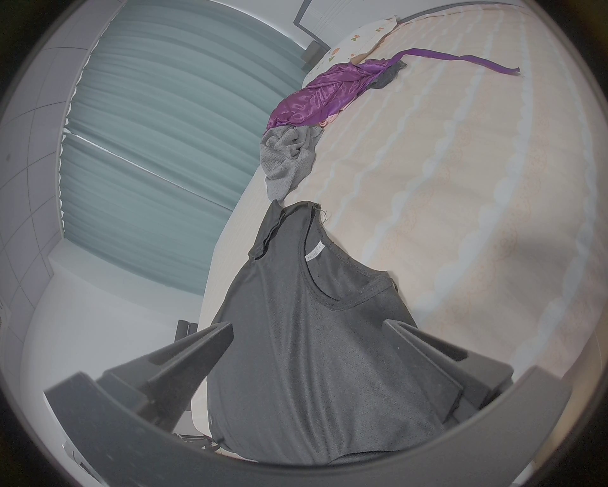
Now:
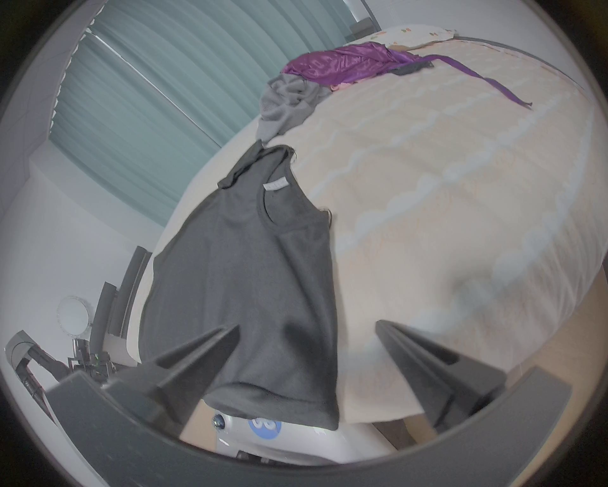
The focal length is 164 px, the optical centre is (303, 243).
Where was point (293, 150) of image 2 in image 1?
[317, 205]
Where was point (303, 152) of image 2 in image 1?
[331, 206]
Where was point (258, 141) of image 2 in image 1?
[274, 201]
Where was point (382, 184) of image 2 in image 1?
[442, 229]
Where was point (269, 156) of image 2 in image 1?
[293, 215]
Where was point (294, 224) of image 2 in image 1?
[362, 295]
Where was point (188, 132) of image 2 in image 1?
[197, 204]
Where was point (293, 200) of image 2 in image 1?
[348, 266]
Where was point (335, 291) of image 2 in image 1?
hidden
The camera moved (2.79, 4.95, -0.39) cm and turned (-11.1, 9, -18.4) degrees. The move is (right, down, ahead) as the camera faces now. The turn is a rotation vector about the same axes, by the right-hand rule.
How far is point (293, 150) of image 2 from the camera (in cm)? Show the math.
In image 1: (317, 205)
Lens distortion: too large to triangulate
Depth ≈ 25.3 cm
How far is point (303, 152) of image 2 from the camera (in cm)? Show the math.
In image 1: (331, 206)
Lens distortion: too large to triangulate
Depth ≈ 23.5 cm
